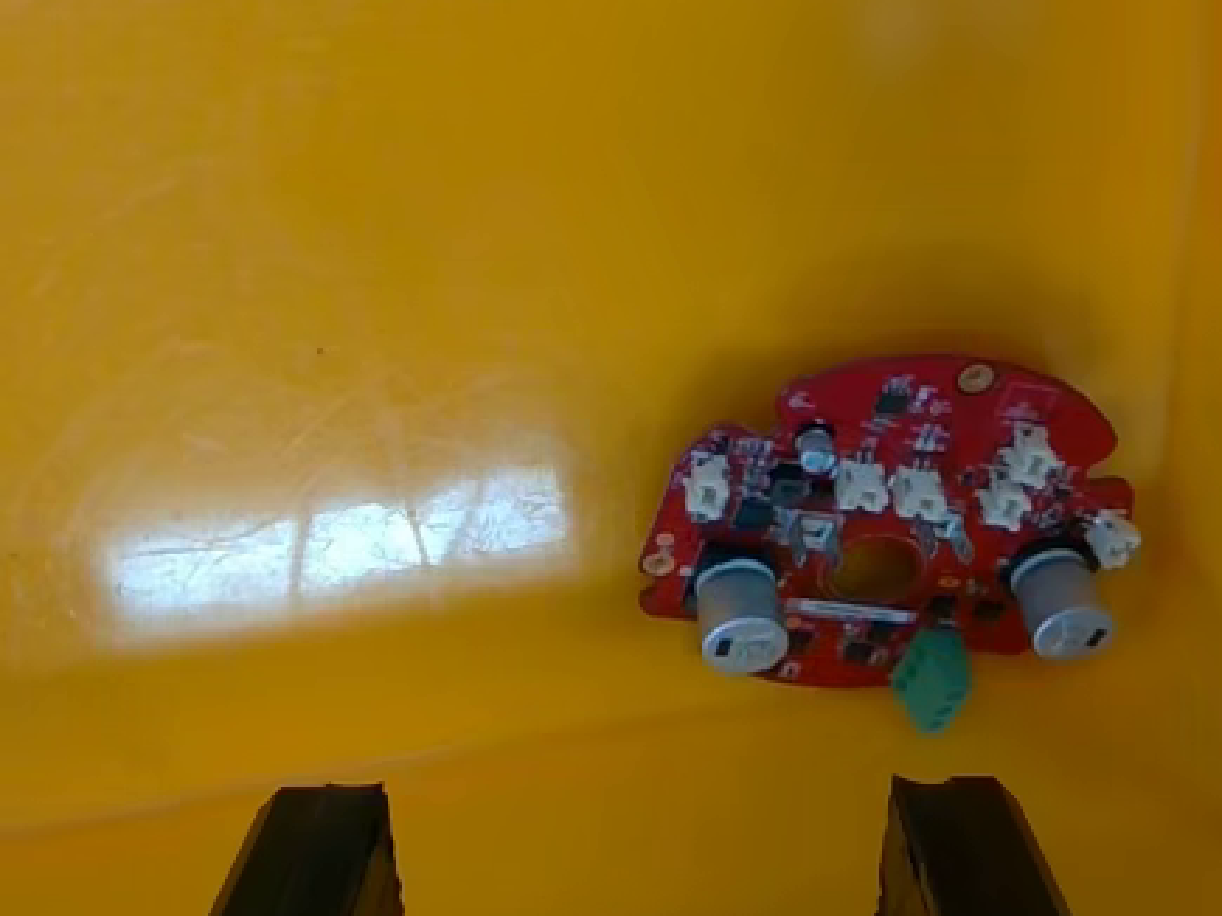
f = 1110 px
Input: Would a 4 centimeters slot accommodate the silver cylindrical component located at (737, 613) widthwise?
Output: yes
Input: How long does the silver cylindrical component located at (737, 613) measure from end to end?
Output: 2 centimeters
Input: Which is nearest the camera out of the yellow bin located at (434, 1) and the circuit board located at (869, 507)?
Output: the yellow bin
